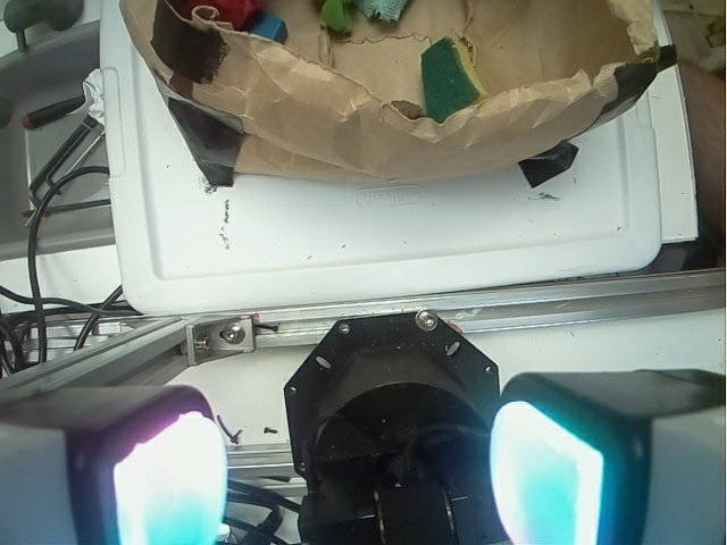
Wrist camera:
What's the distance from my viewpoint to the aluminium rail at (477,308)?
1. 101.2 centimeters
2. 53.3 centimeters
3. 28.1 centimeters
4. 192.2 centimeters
3. 28.1 centimeters
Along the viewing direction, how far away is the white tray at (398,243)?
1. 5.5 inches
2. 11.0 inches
2. 11.0 inches
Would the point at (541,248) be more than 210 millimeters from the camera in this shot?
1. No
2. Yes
2. Yes
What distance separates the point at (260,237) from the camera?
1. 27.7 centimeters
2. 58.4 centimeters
1. 27.7 centimeters
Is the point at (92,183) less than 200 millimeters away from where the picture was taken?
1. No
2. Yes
1. No
